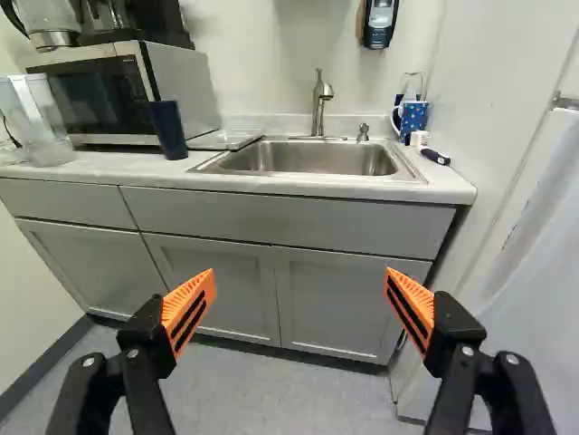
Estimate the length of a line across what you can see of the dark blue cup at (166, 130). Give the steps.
Real size ≈ 7.8 cm
Endpoints: (156, 133), (182, 126)
Size in pixels = √((182 − 156)² + (133 − 126)²) = 27 px
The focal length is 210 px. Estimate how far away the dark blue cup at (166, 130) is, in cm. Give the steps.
Depth = focal length × real size ÷ size in pixels = 210 × 7.8 ÷ 27 = 60.7 cm
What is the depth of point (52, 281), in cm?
93.5
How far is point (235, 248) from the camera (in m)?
0.671
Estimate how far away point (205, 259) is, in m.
0.733
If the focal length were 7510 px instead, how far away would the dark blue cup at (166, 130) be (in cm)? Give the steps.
Depth = focal length × real size ÷ size in pixels = 7510 × 7.8 ÷ 27 = 2169.6 cm
